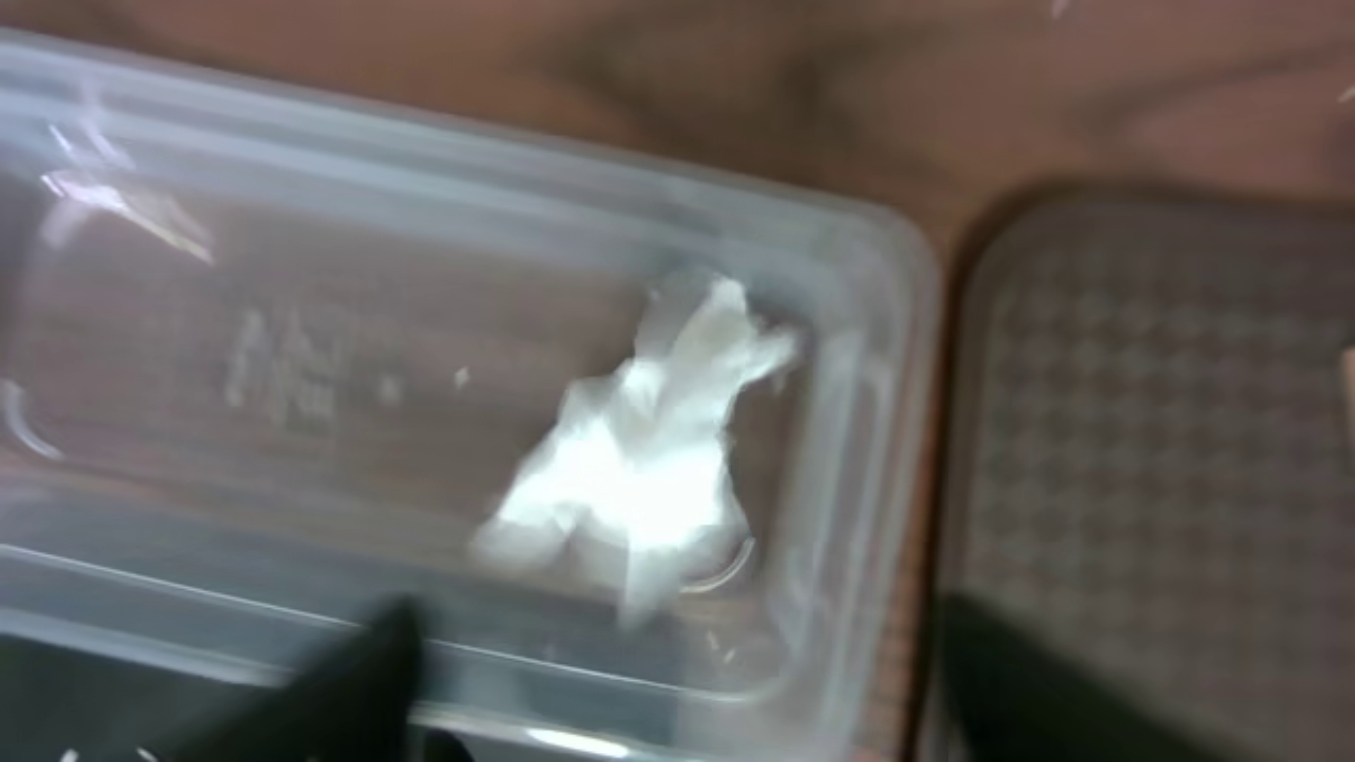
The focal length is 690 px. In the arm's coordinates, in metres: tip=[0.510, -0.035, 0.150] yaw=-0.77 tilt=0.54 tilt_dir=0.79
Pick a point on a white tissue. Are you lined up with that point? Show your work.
White tissue: at (623, 490)
Spot straight below the gripper: (675, 508)
Gap right in the image ≈ -0.019 m
Gap up in the image ≈ 0.007 m
Image right, in the arm's axes = (cos(yaw), sin(yaw)) = (cos(-0.77), sin(-0.77)) = (0.718, -0.696)
Image up, in the arm's axes = (-sin(yaw), cos(yaw)) = (0.696, 0.718)
Move = gap right × image right + gap up × image up = -0.019 × (0.718, -0.696) + 0.007 × (0.696, 0.718) = (-0.009, 0.018) m
Goal = tip + move = (0.510, -0.035) + (-0.009, 0.018) = (0.501, -0.017) m
Length of the move = √((-0.009)² + 0.018²) = 0.02012 m
Lined up (within 0.02 m)? 0.02012 ≥ 0.02, so no
